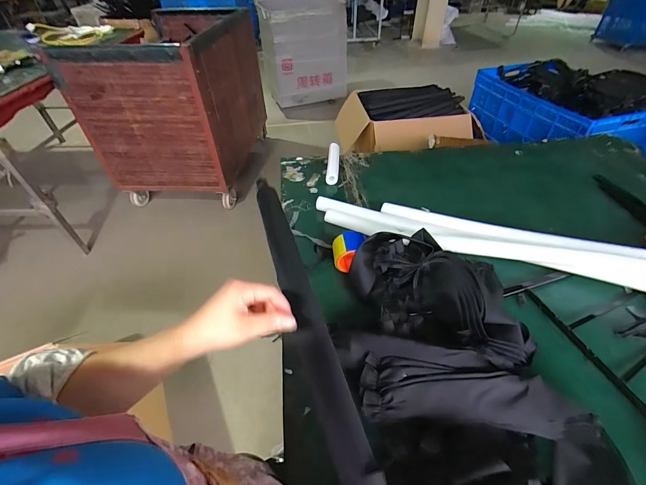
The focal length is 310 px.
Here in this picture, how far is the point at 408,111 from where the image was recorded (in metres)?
2.180

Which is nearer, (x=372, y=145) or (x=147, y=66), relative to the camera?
(x=147, y=66)

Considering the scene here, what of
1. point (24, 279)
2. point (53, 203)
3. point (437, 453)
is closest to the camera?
point (437, 453)

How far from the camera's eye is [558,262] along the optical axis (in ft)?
2.641

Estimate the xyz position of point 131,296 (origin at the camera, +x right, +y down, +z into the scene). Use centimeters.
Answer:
(-139.3, 39.5, 228.3)

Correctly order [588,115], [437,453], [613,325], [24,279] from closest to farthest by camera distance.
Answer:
[437,453], [613,325], [588,115], [24,279]

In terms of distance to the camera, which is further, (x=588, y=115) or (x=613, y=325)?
(x=588, y=115)

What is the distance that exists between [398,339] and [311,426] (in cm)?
23.4

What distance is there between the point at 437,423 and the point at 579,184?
1.071 meters

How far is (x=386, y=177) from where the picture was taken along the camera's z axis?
1.175 m

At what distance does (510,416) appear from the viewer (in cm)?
56.0

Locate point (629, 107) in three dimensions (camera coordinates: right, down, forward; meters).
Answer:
(1.839, -0.811, 1.883)

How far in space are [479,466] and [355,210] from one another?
697 millimetres

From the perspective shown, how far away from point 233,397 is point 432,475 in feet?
3.458

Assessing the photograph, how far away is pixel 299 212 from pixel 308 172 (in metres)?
0.266

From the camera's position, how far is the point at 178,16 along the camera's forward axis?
84.91 inches

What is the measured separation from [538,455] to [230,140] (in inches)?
73.20

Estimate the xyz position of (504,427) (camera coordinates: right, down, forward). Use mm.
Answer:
(319, 326, 551)

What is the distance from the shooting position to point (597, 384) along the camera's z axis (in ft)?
2.104

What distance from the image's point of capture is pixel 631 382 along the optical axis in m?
0.624

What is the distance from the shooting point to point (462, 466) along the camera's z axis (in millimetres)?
498

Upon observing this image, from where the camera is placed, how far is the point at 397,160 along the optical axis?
1.251 metres

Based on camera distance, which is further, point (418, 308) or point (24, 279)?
point (24, 279)
